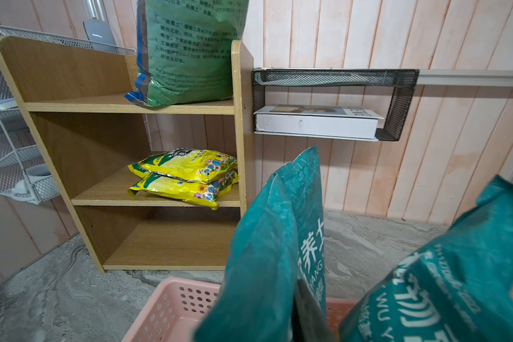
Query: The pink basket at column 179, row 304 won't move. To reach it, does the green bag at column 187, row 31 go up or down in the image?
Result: Down
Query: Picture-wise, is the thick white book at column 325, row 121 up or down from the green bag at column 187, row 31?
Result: Down
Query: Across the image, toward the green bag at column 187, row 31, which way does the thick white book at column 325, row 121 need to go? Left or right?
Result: Left
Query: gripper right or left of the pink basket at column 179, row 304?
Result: Right
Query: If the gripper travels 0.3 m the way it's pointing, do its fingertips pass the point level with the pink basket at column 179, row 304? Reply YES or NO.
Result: YES
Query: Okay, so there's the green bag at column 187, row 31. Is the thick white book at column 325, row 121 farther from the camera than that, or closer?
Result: Farther
